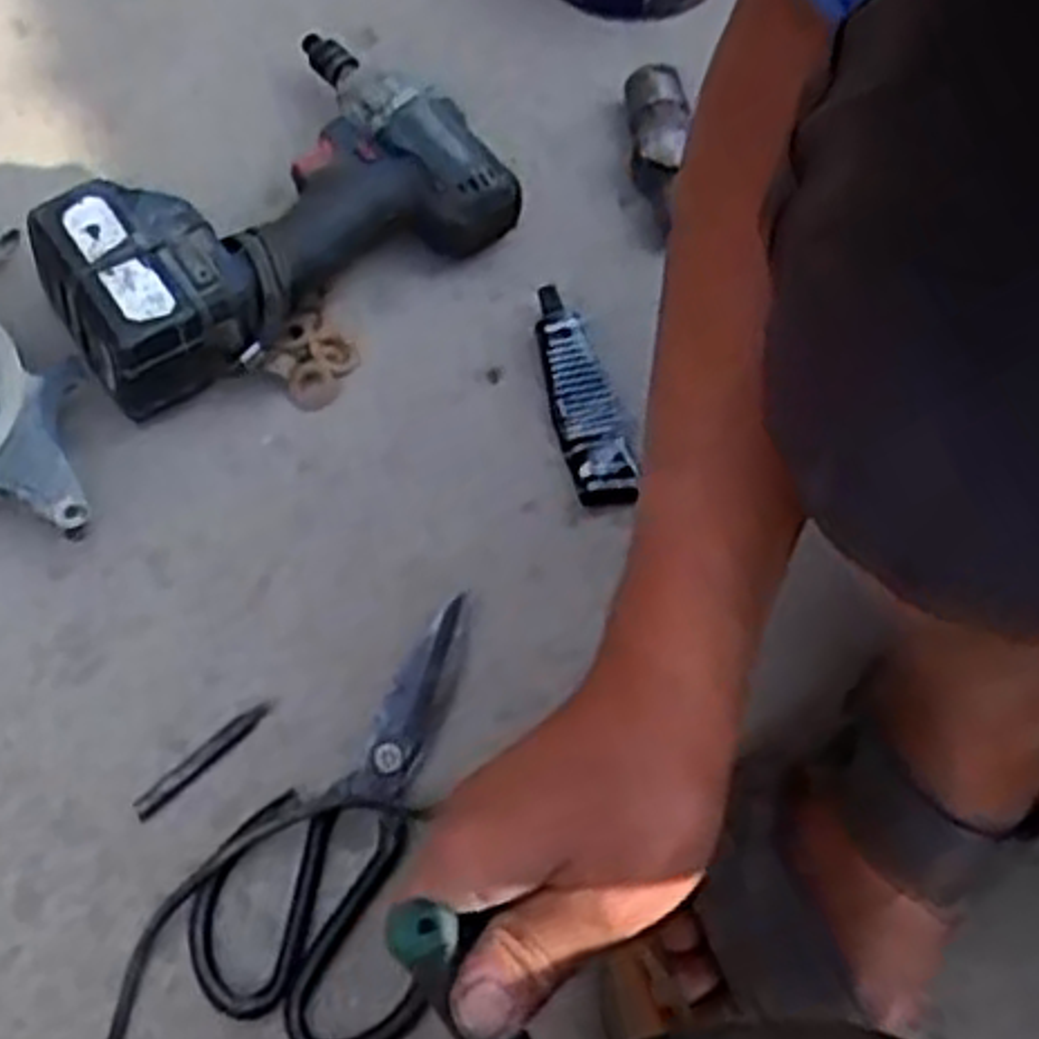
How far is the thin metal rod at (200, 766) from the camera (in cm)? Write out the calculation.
Edge pixels: (136, 815), (270, 701)
Real span ≈ 7.8 cm
Span in pixels = √((270 − 136)² + (815 − 701)²) = 176 px
Focal length ≈ 1310 px
Distance = focal length × real span ÷ span in pixels = 1310 × 7.8 ÷ 176 = 58.1 cm
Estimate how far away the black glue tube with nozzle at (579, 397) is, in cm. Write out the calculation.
Edge pixels: (541, 286), (622, 506)
Real span ≈ 11.7 cm
Span in pixels = √((622 − 541)² + (506 − 286)²) = 234 px
Distance = focal length × real span ÷ span in pixels = 1310 × 11.7 ÷ 234 = 65.5 cm
